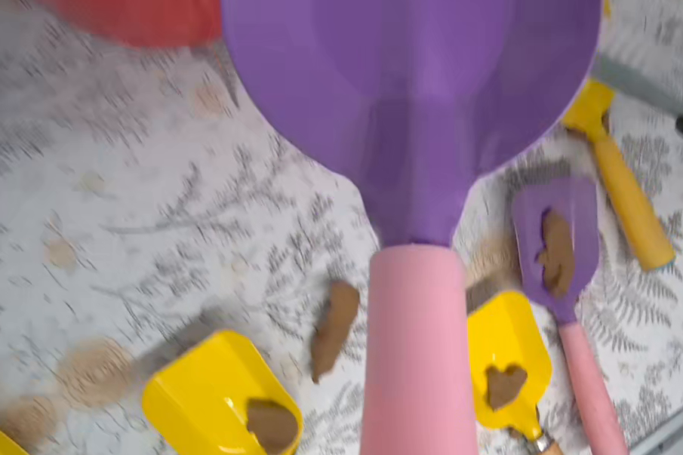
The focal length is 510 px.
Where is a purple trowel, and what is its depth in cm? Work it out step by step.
Location: (569, 195)
Edge pixels: (550, 181), (580, 415)
Apparent size = √((580 − 550)² + (415 − 181)²) = 236 px
Real size ≈ 16.3 cm
Distance from the camera = focal length × real size ÷ apparent size = 510 × 16.3 ÷ 236 = 35.2 cm
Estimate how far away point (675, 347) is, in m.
0.43
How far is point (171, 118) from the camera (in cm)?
30.3
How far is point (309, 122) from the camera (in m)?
0.10
